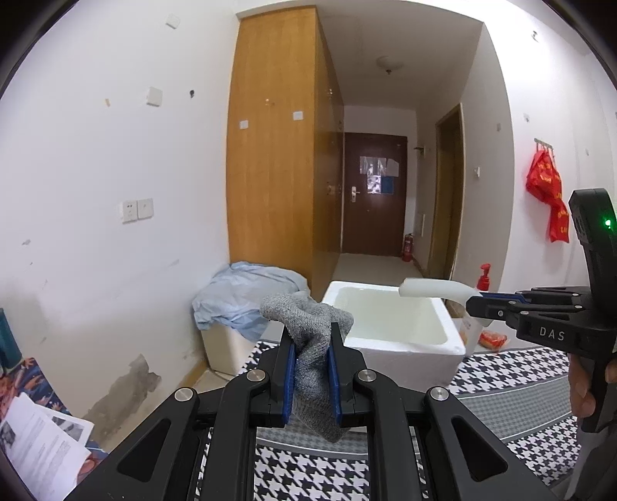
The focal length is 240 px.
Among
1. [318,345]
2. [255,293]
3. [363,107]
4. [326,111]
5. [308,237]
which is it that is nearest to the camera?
[318,345]

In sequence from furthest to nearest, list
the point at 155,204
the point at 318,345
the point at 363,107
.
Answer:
the point at 363,107 → the point at 155,204 → the point at 318,345

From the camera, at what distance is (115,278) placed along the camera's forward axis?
0.696m

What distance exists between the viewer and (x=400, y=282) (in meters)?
2.775

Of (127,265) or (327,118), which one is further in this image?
(327,118)

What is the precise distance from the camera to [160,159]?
84.7cm

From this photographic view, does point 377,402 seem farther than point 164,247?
No

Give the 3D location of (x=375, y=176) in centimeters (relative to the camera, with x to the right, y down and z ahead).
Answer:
(105.3, -147.0, 352.5)

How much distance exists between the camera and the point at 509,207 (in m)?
1.059

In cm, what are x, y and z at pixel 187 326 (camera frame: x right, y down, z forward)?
(-68.4, 32.6, 116.7)

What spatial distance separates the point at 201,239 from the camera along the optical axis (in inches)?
49.83

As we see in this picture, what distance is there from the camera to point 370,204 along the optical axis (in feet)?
12.088

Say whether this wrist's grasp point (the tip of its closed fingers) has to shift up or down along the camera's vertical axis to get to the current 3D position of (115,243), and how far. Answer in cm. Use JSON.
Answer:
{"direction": "up", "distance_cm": 13.0}

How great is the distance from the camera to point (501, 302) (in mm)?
148

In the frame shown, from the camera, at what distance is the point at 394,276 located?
2.989 m

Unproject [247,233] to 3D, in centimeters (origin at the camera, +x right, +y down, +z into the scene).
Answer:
(-41.7, -22.9, 153.5)

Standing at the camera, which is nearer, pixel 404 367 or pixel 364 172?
pixel 404 367

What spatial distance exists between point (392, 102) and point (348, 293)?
150.56 inches

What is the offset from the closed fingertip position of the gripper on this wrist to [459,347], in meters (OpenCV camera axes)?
(0.163, 0.051, 0.081)

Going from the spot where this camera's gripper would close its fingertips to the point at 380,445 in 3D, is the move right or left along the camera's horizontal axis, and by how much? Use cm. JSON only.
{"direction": "right", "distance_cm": 1.9}

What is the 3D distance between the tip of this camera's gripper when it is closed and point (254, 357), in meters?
0.356

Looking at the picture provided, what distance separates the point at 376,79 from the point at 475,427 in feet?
10.954

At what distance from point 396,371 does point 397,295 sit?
158mm

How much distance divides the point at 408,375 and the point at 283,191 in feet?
4.404

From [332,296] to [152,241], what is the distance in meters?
0.929

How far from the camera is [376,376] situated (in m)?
0.077

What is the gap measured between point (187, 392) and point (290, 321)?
5.5 cm
